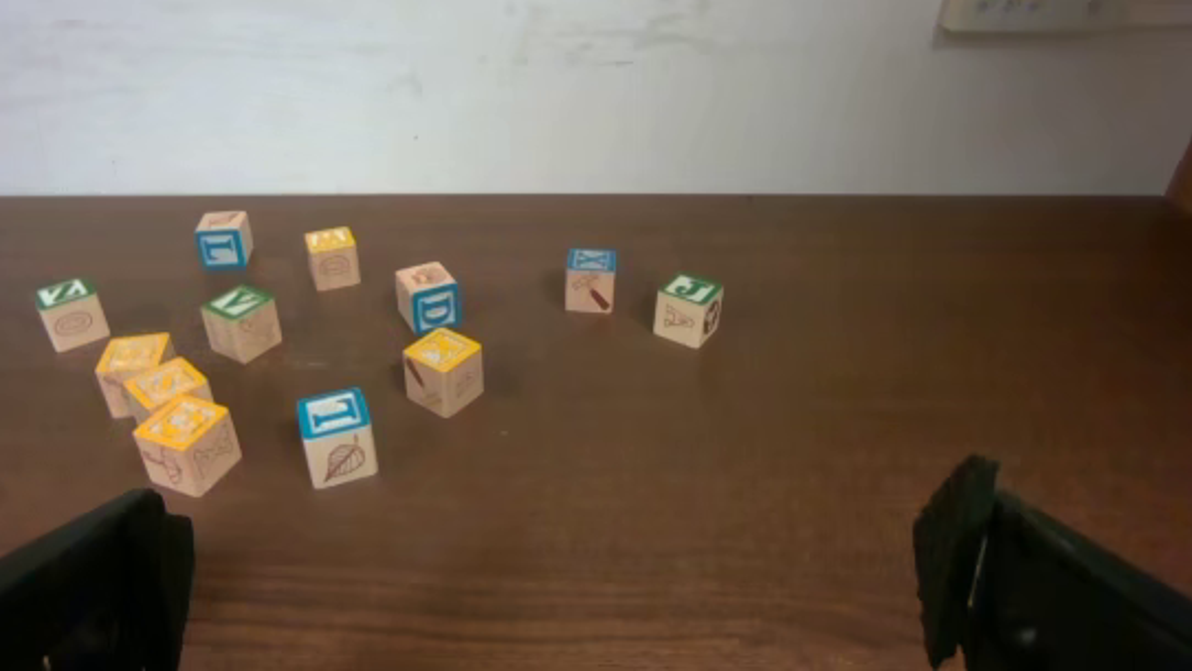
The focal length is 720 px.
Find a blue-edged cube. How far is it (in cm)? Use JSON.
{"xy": [223, 229], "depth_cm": 49.6}
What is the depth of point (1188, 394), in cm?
38.6
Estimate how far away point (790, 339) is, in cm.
43.2
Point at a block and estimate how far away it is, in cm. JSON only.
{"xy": [188, 443], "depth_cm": 31.2}
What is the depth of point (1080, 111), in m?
0.592
